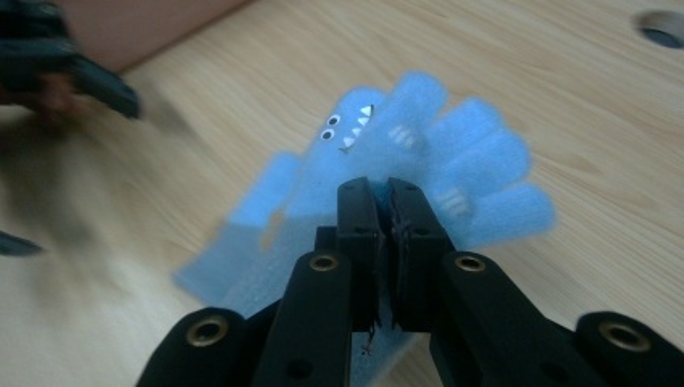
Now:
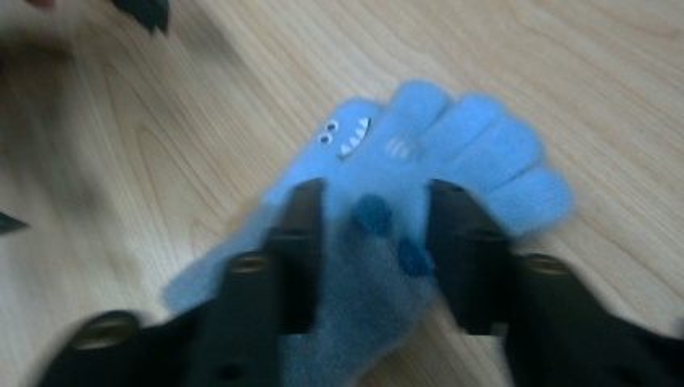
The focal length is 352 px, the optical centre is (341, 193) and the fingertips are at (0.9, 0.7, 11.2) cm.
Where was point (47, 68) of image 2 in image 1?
[48, 148]
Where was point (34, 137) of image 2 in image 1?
[41, 196]
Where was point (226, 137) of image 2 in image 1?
[189, 186]
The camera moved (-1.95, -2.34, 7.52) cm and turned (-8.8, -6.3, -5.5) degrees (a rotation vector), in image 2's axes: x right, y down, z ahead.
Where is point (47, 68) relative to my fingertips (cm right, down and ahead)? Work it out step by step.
In image 1: (48, 148)
Lens distortion: small
Corrected for the turn = (48, 148) rotated by (8.8, 6.3, 5.5) degrees = (107, 72)
Shift in x = 107 - 47 = 60 px
Pixels from centre = 107 - 341 = -234 px
Depth = (focal length × move right - pixels from centre × move ahead) / shift = (352 × (-1.95) - (-234) × 7.52) / 60 = (-686.4 - (-1759.68)) / 60 = 1073.28 / 60 = 17.9 cm
Right of the camera ≈ -15.1 cm
Down from the camera ≈ -6.4 cm
From the fingertips = (right, down, depth) - fingertips = (-15.1, -6.4, 17.9) - (0.9, 0.7, 11.2) = (-16.0, -7.1, 6.7) cm
Would closing now pinch that exact spot? no
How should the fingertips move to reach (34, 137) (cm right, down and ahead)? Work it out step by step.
In image 1: (41, 196)
Lens distortion: small
Corrected for the turn = (41, 196) rotated by (8.8, 6.3, 5.5) degrees = (102, 118)
Shift in x = 102 - 34 = 68 px
Pixels from centre = 102 - 341 = -239 px
Depth = (focal length × move right - pixels from centre × move ahead) / shift = (352 × (-1.95) - (-239) × 7.52) / 68 = (-686.4 - (-1797.28)) / 68 = 1110.88 / 68 = 16.3 cm
Right of the camera ≈ -14.4 cm
Down from the camera ≈ -2.6 cm
From the fingertips = (right, down, depth) - fingertips = (-14.4, -2.6, 16.3) - (0.9, 0.7, 11.2) = (-15.3, -3.3, 5.1) cm
Would closing now pinch that exact spot? no
